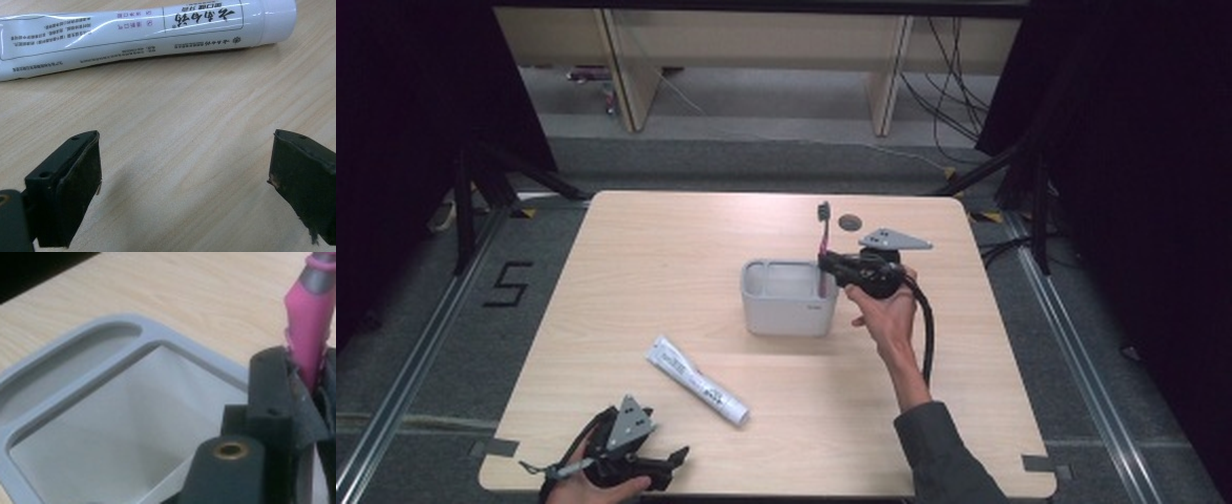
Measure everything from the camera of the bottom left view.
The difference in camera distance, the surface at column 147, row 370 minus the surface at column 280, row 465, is 4 in.
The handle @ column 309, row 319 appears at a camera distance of 3 in.
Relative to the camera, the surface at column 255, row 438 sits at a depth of 3 in.
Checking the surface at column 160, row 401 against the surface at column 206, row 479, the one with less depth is the surface at column 206, row 479.
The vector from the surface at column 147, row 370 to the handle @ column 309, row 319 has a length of 4 in.
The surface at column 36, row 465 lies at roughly 7 in from the camera.
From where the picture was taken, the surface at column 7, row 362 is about 17 in away.
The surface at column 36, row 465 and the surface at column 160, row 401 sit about 2 in from each other.
